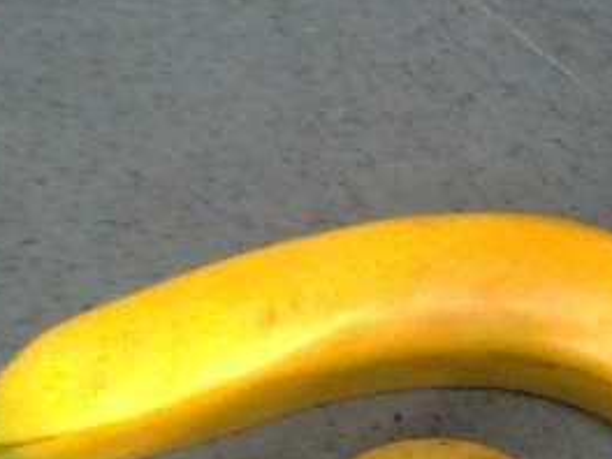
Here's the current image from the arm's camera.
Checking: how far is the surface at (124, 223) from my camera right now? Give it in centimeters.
The camera sees the surface at (124, 223) at a depth of 26.2 cm.
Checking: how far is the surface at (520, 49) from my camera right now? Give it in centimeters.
The camera sees the surface at (520, 49) at a depth of 28.1 cm.
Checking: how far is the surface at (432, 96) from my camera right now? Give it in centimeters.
The camera sees the surface at (432, 96) at a depth of 27.5 cm.
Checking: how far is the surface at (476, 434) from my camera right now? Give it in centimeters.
The camera sees the surface at (476, 434) at a depth of 21.3 cm.
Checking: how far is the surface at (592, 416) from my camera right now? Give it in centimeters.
The camera sees the surface at (592, 416) at a depth of 21.1 cm.
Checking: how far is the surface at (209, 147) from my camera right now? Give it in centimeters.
The camera sees the surface at (209, 147) at a depth of 27.4 cm.
